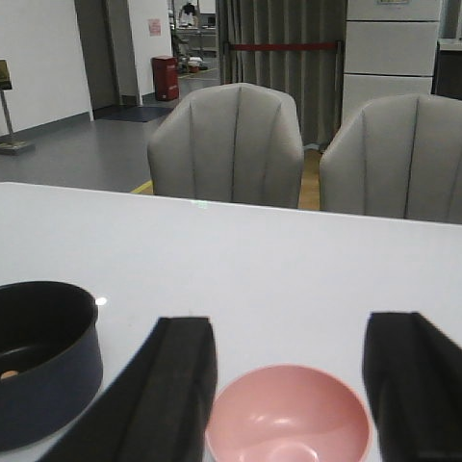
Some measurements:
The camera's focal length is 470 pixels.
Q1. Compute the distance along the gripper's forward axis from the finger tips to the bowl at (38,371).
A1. 9.2 in in the pointing direction.

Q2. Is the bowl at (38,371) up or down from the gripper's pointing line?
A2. Go down.

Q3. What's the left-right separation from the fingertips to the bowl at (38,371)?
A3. 8.2 in to the left, approximately.

